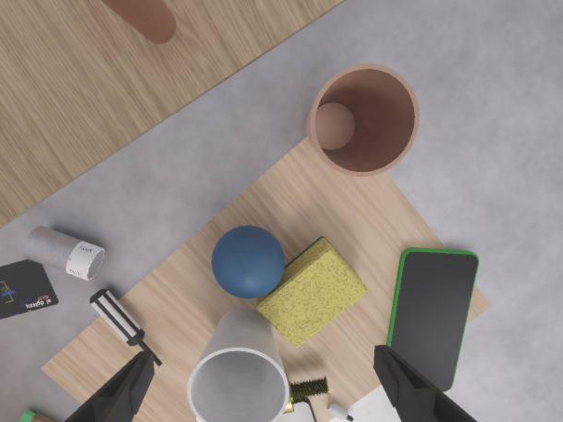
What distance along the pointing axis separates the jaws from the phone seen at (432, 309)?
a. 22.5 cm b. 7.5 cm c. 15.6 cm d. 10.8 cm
a

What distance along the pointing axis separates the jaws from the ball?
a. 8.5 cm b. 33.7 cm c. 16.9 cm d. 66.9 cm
c

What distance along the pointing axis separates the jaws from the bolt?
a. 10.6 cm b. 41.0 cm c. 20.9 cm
c

